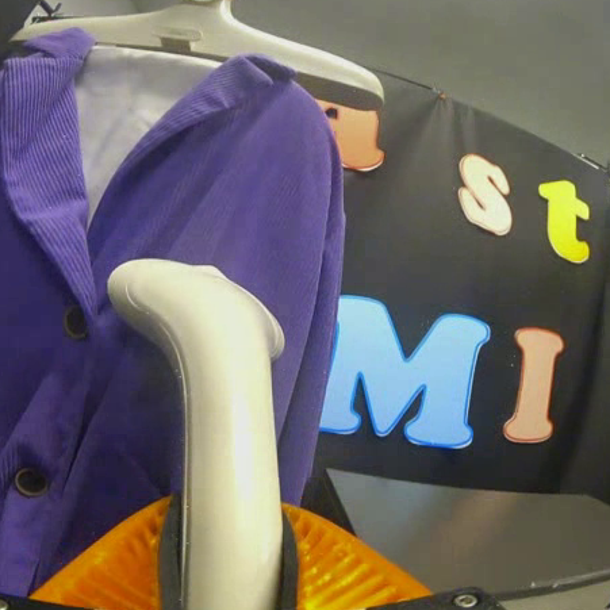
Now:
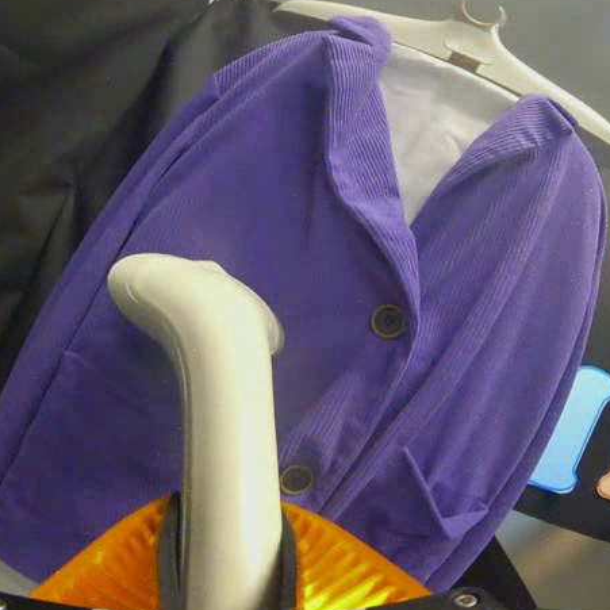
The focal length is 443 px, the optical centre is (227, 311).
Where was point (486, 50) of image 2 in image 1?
[207, 26]
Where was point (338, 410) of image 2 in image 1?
[45, 414]
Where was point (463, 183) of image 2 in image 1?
[139, 167]
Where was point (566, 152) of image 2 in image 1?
[275, 107]
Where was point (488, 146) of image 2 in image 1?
[164, 123]
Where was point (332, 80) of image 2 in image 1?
[6, 108]
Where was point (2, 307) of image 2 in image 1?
out of view
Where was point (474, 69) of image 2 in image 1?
[182, 49]
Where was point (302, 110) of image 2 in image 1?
out of view
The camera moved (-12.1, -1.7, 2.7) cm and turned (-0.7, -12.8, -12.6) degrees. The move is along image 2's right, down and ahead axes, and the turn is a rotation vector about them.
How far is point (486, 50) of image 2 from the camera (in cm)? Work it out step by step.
Match in image 1: (207, 26)
Lens distortion: too large to triangulate
Depth by eye ≈ 29.1 cm
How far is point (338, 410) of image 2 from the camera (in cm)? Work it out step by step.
Match in image 1: (45, 414)
Lens distortion: too large to triangulate
Depth by eye ≈ 22.6 cm
